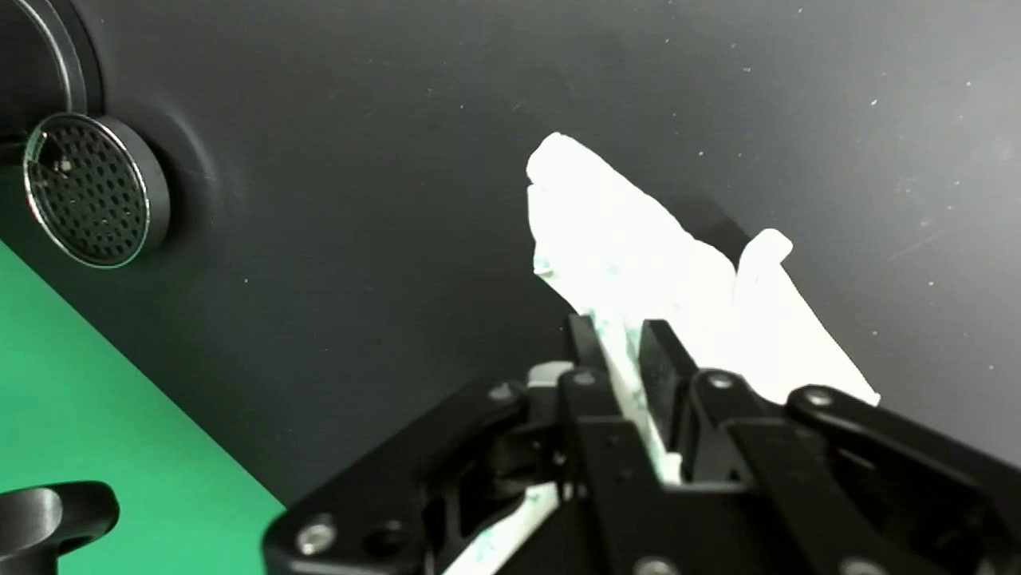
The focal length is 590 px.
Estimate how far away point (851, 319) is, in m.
0.282
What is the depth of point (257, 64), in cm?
32.5
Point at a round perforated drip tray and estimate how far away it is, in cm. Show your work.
Pixel: (93, 174)
Endpoints: (50, 116), (138, 254)
Size in pixels = sqrt((138 - 50)^2 + (254 - 116)^2) = 164 px
Physical size: about 9.2 cm
Depth = focal length * physical size / size in pixels = 590 * 9.2 / 164 = 33.1 cm
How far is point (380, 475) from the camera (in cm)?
9.4
